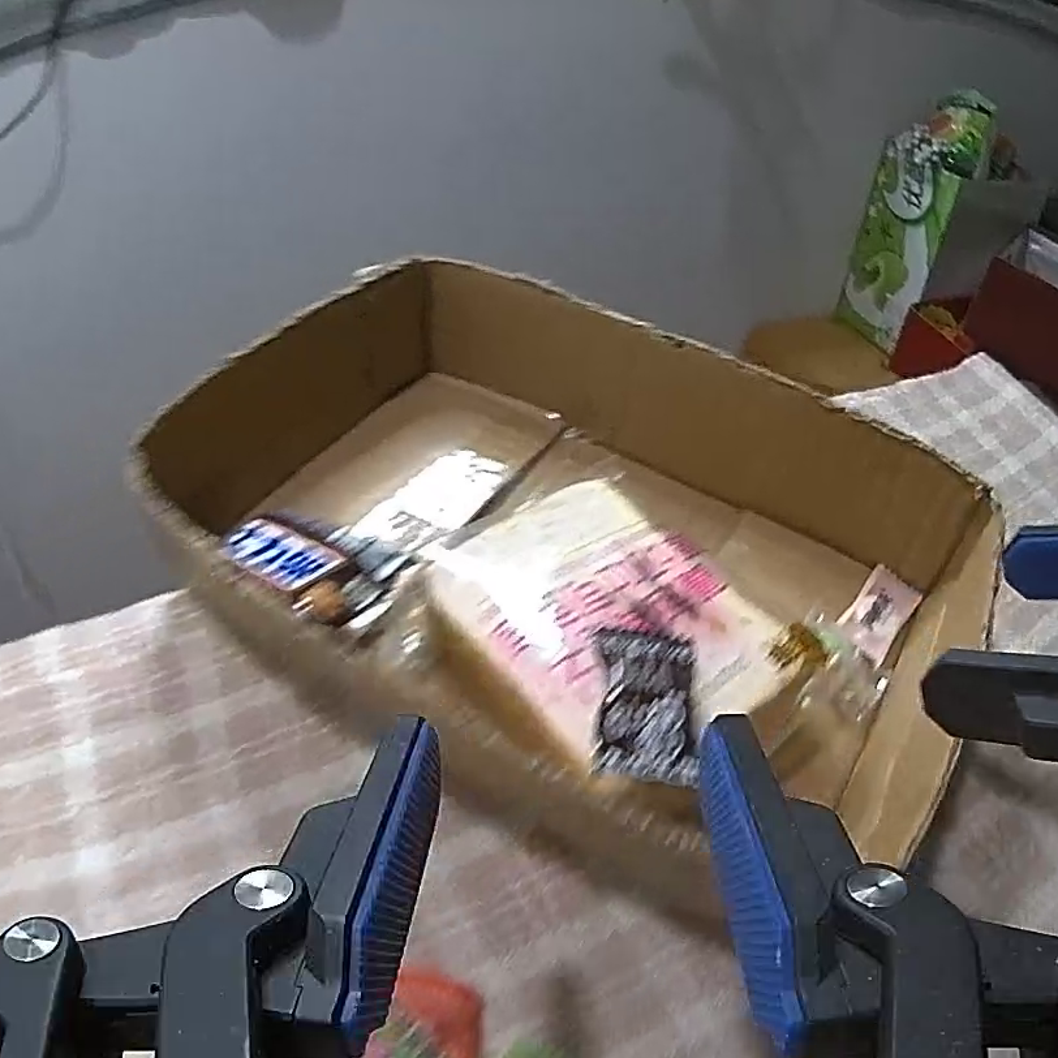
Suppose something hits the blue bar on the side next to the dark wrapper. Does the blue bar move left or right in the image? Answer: left
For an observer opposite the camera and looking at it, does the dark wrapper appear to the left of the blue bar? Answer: yes
